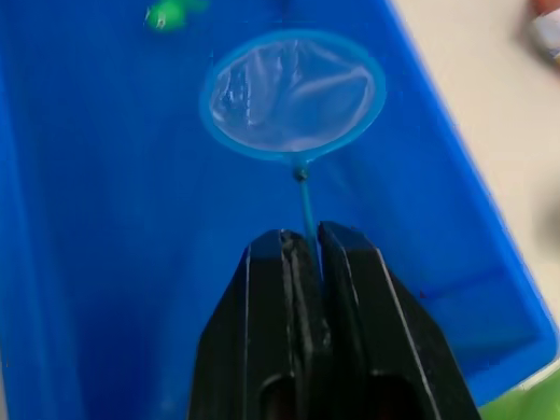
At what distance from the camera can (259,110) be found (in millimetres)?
175

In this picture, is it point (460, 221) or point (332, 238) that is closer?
point (332, 238)

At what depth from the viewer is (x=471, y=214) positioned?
0.20 m

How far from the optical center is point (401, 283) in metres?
0.07

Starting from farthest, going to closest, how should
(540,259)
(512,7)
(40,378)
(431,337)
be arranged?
(512,7), (540,259), (40,378), (431,337)

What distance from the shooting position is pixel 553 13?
41.6 cm

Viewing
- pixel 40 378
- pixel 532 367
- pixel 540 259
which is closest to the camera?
pixel 40 378

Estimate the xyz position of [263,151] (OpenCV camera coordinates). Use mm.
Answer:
(-6, -23, 163)

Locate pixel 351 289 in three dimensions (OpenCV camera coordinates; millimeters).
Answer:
(11, 12, 66)

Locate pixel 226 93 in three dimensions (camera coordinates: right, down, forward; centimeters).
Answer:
(-2.3, -4.9, 17.9)

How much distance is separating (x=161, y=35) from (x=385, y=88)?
132 millimetres

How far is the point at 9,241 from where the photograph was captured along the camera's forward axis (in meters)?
0.11

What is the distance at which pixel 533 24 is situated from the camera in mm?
422

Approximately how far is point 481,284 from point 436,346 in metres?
0.16

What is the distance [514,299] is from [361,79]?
0.392 ft

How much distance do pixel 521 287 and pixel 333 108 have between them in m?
0.12

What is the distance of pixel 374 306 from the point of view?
0.06 meters

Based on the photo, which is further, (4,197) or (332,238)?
(4,197)

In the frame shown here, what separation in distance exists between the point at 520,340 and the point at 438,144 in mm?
97

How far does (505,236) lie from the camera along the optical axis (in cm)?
19.3

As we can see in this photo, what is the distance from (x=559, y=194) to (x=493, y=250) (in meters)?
0.22

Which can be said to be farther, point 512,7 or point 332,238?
point 512,7

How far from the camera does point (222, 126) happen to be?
0.565ft
